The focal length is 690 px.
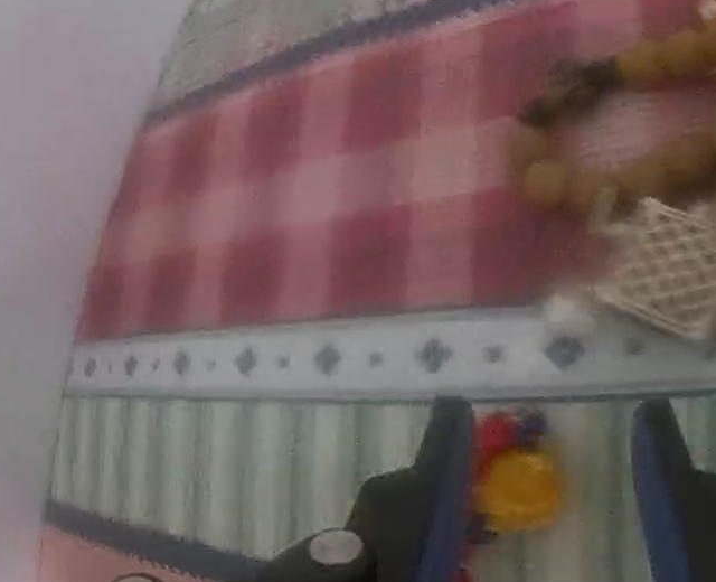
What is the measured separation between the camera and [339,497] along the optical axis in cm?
17.5

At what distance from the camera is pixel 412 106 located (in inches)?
7.43

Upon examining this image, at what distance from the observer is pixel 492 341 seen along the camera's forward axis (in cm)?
15.7

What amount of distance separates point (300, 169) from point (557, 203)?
0.088 m

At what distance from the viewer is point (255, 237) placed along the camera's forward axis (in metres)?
0.216

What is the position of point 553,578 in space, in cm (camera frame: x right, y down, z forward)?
(3.9, 6.3, 13.7)

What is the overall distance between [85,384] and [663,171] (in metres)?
0.230

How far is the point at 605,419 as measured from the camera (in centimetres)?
13.7

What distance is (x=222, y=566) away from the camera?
19.8 centimetres

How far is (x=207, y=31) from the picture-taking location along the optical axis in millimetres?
270

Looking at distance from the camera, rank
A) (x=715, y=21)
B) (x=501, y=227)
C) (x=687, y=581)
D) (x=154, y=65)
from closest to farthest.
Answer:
1. (x=687, y=581)
2. (x=715, y=21)
3. (x=501, y=227)
4. (x=154, y=65)

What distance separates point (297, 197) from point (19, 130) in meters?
0.125

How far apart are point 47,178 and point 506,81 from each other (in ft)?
0.612

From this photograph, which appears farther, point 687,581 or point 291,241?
point 291,241

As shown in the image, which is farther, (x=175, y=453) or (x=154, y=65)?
(x=154, y=65)

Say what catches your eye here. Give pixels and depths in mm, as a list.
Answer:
- white woven charm [675, 268]: 126 mm

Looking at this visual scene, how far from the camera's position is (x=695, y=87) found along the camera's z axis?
13.8cm

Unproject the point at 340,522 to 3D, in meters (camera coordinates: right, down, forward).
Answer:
(-0.007, 0.060, 0.174)
